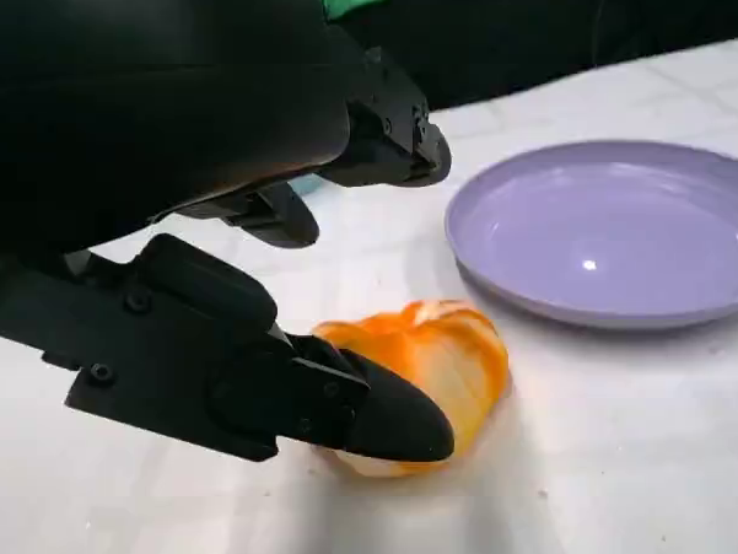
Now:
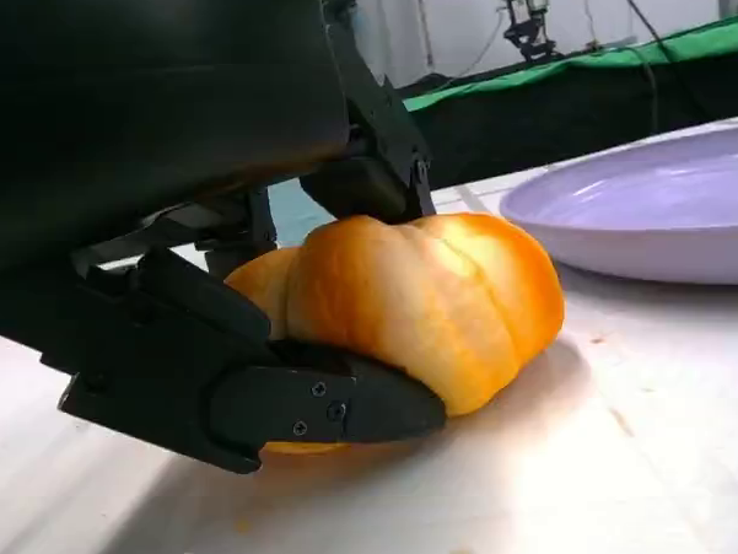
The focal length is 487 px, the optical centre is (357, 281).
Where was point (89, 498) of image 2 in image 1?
[214, 456]
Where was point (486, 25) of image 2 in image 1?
out of view
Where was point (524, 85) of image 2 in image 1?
out of view
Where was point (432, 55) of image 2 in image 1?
out of view
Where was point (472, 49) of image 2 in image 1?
out of view
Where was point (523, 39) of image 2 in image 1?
out of view
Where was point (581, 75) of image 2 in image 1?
out of view
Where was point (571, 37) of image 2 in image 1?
out of view
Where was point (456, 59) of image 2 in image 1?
out of view
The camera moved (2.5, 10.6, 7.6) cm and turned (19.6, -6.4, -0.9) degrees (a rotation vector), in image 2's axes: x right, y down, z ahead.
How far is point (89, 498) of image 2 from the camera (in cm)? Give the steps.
In image 1: (214, 456)
Lens distortion: small
Corrected for the turn = (214, 456) rotated by (-19.6, 6.4, 0.9) degrees = (244, 668)
Disparity in y = 668 − 498 = 170 px
Pixels from centre = 668 − 281 = 387 px
Depth = (focal length × move down − pixels from centre × move ahead) / disparity = (487 × 10.6 − 387 × 7.6) / 170 = (5162.2 − 2941.2) / 170 = 2221 / 170 = 13.1 cm
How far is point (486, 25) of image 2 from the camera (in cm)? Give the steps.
In image 1: out of view, so can't triangulate
Depth by eye ≈ 156.8 cm
